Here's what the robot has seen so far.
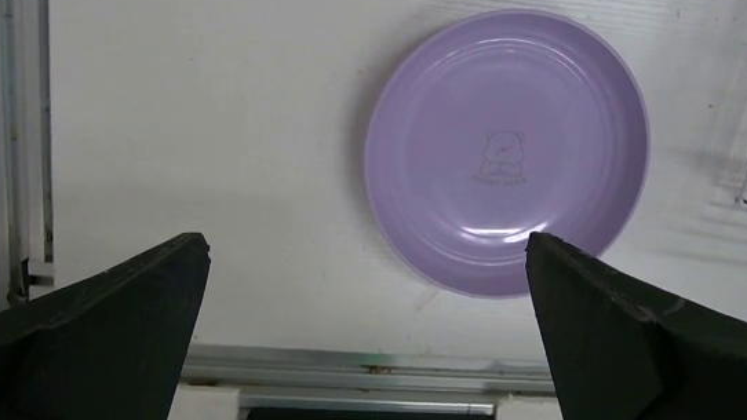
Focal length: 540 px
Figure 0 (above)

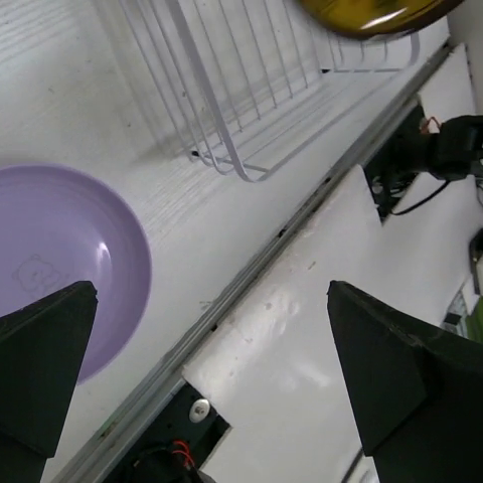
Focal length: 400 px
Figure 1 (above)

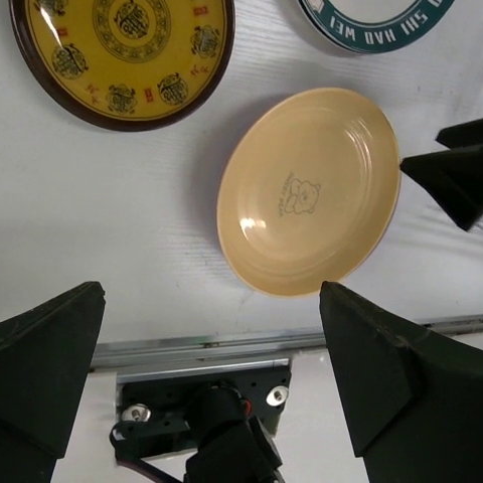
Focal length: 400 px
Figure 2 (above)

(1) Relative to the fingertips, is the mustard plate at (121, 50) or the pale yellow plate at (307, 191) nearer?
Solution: The mustard plate.
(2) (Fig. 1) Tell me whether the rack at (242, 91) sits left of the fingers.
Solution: Nope.
